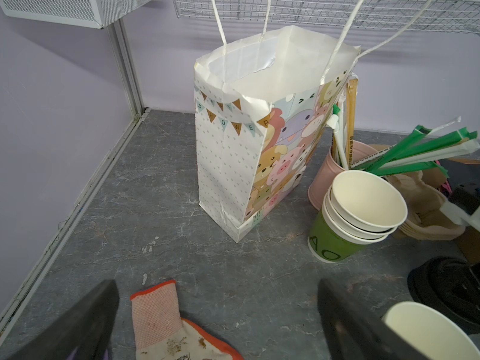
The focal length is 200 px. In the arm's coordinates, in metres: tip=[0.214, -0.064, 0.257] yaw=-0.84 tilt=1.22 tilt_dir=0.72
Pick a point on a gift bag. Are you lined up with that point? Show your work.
Gift bag: at (270, 81)
Spot straight below the gripper: (206, 346)
Offset right in the picture ~ 0.110 m
Offset up in the picture ~ 0.345 m
Picture right, in the arm's axes = (cos(yaw), sin(yaw)) = (cos(-0.84), sin(-0.84)) = (0.667, -0.745)
Picture up, in the arm's axes = (-sin(yaw), cos(yaw)) = (0.745, 0.667)
Move = offset right * picture right + offset up * picture up = 0.110 * (0.667, -0.745) + 0.345 * (0.745, 0.667) = (0.330, 0.148) m
New position = tip + move = (0.214, -0.064) + (0.330, 0.148) = (0.544, 0.084) m
Distance to move = sqrt(0.330**2 + 0.148**2) = 0.362 m
Lined up (within 0.02 m)? 0.362 >= 0.02, so no
